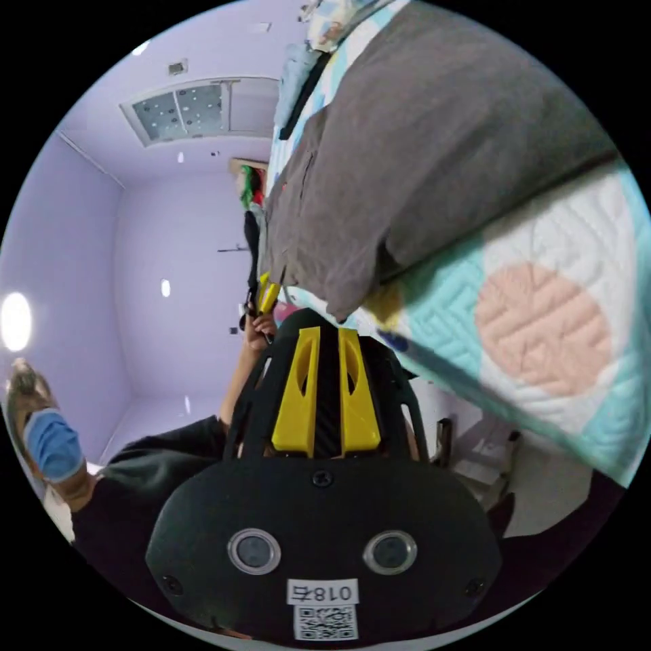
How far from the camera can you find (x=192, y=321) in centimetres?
247.5

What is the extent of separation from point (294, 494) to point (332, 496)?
1.0 centimetres

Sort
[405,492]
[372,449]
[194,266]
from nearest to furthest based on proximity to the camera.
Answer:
[405,492]
[372,449]
[194,266]

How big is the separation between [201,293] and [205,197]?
4.479 ft

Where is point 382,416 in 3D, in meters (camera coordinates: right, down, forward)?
(0.022, 0.032, 0.068)

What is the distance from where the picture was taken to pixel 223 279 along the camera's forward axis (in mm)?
2436

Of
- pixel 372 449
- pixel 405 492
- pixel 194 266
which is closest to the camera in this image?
pixel 405 492

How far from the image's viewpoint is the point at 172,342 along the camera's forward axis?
2437 millimetres

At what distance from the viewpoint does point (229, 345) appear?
2.742 m

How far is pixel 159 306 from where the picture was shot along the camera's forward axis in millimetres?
2247

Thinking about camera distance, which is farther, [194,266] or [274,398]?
[194,266]

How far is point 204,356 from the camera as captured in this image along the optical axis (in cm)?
264.6

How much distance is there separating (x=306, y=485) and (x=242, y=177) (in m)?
2.855

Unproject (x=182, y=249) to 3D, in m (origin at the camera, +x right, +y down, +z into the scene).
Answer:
(-1.972, -1.147, 2.128)

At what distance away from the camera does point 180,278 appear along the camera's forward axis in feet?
7.356

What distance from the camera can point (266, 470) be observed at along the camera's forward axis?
0.151 ft

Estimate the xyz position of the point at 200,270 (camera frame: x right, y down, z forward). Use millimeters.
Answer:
(-1725, -853, 2299)

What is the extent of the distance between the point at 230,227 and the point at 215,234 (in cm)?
23.6

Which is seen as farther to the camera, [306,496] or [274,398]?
[274,398]

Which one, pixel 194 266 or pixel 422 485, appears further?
pixel 194 266

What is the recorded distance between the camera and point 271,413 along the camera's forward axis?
6.8cm
